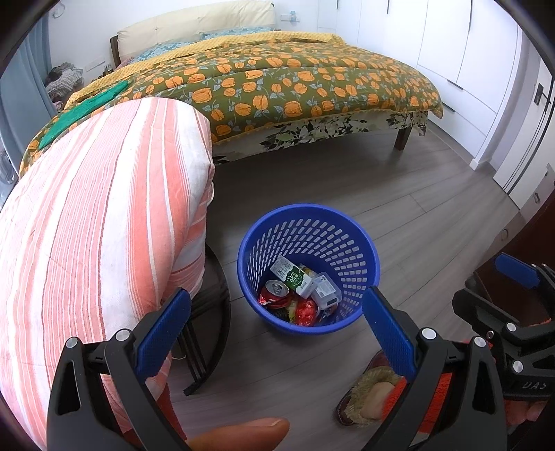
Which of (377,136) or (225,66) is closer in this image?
(225,66)

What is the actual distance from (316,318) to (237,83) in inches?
24.91

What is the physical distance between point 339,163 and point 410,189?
36.0 cm

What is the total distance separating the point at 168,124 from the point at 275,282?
1.310ft

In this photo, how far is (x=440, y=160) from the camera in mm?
1007

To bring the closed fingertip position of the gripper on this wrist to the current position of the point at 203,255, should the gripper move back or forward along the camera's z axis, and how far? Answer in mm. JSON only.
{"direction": "forward", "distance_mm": 150}

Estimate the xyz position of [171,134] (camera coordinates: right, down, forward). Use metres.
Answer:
(-0.123, -0.115, 0.209)

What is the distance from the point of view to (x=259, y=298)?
477mm

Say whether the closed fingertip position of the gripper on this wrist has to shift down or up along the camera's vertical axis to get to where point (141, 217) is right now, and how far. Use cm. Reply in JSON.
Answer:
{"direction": "up", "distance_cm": 4.6}

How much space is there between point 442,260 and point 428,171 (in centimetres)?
56.9

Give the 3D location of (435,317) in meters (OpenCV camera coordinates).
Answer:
(0.529, 0.283, 0.522)

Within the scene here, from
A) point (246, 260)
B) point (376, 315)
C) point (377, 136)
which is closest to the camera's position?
point (376, 315)

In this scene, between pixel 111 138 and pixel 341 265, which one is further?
pixel 341 265

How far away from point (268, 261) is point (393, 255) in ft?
1.437

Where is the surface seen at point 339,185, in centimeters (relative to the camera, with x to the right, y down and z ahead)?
(25.4, -19.1, 82.0)

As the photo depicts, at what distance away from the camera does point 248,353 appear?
50.0 cm

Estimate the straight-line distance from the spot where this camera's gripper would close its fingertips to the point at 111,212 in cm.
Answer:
15.1

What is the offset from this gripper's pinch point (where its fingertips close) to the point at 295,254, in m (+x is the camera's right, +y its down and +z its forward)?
(0.050, 0.024, 0.423)

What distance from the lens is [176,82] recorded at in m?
0.405

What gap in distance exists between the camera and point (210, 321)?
54.3 centimetres

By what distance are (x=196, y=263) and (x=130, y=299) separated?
15.6 cm

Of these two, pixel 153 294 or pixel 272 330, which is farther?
pixel 272 330

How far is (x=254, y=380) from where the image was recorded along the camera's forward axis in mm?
460

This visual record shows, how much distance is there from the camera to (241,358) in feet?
1.609

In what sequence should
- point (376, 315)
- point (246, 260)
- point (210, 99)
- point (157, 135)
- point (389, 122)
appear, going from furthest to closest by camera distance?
point (389, 122) > point (210, 99) > point (246, 260) > point (157, 135) > point (376, 315)

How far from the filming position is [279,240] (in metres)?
0.487

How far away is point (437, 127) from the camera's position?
1203 millimetres
